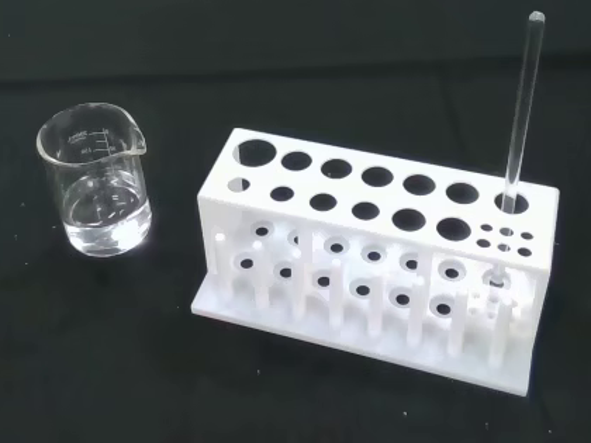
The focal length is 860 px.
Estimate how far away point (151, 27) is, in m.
0.87
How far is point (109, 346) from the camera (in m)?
0.58
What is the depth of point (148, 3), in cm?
90.0
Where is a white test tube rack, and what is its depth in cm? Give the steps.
Pixel: (382, 246)
Edges: (202, 227), (545, 293)
Span in the image = √((545 - 202)² + (293 - 227)²) = 349 px
True span ≈ 22.7 cm
Distance from the camera = focal length · true span / span in the image = 860 · 22.7 / 349 = 55.9 cm
